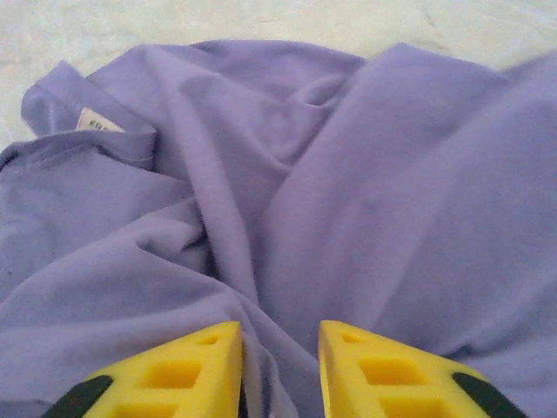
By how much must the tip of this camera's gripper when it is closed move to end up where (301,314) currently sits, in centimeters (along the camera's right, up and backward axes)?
(1.1, -1.5, -7.1)

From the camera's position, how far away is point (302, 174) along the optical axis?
0.171m

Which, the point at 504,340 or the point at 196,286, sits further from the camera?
the point at 504,340

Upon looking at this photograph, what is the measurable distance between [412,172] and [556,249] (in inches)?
2.58

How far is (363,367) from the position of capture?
2.71 inches

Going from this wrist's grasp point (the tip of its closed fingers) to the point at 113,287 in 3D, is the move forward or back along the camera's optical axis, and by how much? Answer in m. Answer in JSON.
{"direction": "forward", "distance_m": 0.020}

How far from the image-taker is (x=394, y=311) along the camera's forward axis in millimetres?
159

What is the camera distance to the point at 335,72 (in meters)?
0.215

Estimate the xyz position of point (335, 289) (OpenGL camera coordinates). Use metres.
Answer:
(0.029, -0.038, -0.164)

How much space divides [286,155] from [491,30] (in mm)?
142

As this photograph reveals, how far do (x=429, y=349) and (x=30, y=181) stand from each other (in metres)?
0.234

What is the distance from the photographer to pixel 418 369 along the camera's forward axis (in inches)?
2.58

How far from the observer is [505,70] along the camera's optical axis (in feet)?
0.630

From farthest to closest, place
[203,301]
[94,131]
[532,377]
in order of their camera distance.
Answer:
[94,131]
[532,377]
[203,301]

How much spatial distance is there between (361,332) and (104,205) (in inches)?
6.21

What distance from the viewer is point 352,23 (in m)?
0.215

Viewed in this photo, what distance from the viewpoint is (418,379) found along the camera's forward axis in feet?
0.212

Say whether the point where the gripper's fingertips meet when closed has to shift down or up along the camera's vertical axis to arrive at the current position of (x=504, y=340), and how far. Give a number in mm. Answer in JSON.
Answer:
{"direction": "down", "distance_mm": 21}

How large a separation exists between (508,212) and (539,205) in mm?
14

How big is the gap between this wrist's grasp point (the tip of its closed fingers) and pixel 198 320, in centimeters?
2.9

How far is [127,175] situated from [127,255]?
88 millimetres

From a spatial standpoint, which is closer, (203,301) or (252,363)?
(252,363)

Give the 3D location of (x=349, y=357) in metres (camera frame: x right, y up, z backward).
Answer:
(0.015, -0.030, -0.070)

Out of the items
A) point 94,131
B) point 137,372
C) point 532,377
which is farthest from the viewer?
point 94,131

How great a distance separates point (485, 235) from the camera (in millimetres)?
152

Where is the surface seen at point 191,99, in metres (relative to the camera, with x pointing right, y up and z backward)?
(-0.043, 0.057, -0.177)
